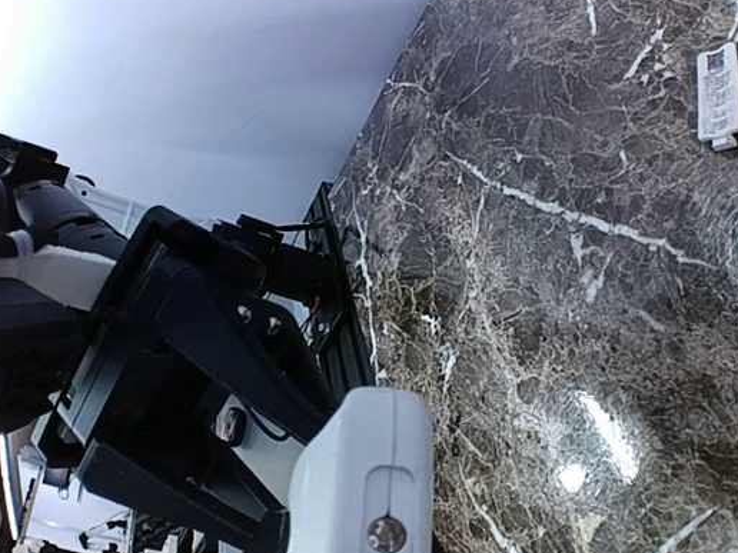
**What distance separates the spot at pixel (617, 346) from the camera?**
210 mm

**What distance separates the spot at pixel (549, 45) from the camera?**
317 mm

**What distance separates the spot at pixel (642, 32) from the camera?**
235 mm

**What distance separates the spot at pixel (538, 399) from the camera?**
245 mm

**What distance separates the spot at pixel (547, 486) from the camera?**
218 mm

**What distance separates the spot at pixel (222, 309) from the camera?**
133 mm

